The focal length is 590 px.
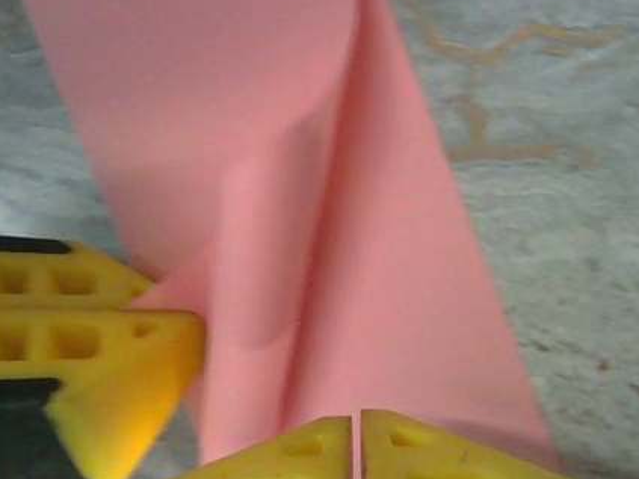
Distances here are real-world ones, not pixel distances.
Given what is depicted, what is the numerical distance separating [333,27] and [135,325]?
0.250 ft

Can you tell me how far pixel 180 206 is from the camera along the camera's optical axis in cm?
14.1

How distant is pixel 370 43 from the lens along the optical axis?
0.097 meters

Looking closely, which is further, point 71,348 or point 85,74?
point 85,74

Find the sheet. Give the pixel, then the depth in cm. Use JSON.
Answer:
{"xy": [200, 52], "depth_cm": 12.3}

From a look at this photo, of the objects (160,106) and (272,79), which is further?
(160,106)

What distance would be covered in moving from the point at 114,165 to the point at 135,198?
1.1cm

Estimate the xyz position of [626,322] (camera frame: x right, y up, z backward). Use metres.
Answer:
(0.044, -0.012, -0.082)

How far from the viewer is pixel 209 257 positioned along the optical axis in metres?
0.139

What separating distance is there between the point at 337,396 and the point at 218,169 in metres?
0.054

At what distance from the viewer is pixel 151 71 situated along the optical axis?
0.444 ft

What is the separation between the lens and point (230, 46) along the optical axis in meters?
0.117

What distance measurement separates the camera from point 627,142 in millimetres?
76

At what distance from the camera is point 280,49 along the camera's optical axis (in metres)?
0.109

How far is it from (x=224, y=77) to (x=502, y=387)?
0.080 metres

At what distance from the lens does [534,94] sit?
0.082 metres

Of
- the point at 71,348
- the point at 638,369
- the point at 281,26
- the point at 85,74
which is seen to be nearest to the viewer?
the point at 638,369

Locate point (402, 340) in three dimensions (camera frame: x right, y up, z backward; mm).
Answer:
(15, -18, -108)
